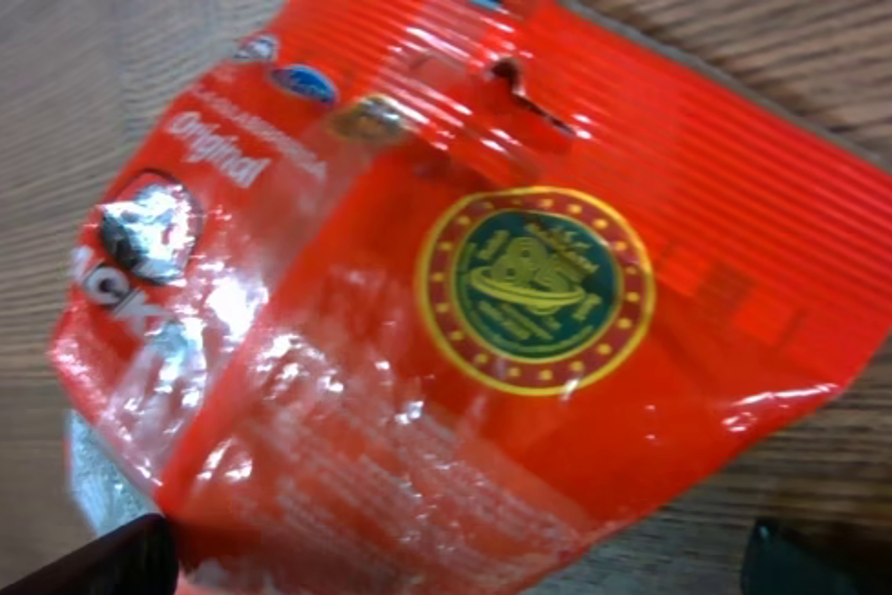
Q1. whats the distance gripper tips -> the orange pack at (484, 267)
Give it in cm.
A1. 4.6 cm, roughly.

